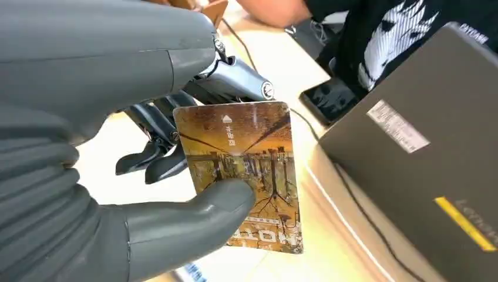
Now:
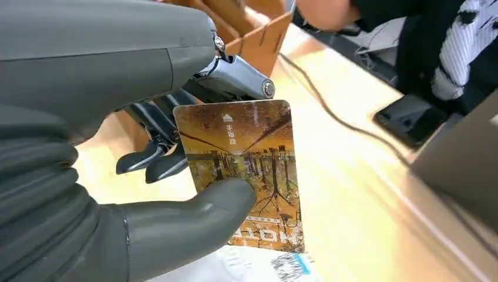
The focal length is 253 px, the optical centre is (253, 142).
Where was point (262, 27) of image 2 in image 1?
[201, 4]
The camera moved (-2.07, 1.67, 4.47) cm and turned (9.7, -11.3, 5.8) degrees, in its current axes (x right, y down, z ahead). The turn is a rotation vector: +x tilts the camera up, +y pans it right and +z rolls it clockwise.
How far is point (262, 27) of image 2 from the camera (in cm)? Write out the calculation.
Same point in image 1: (201, 4)
Lens distortion: small
Corrected for the turn = (201, 4) rotated by (-9.7, 11.3, -5.8) degrees = (243, 61)
Parallax in y = 61 − 27 = 34 px
Pixels from centre = 61 − 142 = -81 px
Depth = (focal length × move down − pixels from centre × move ahead) ÷ parallax = (253 × 1.67 − (-81) × 4.47) ÷ 34 = (422.51 − (-362.07)) ÷ 34 = 784.58 ÷ 34 = 23.1 cm
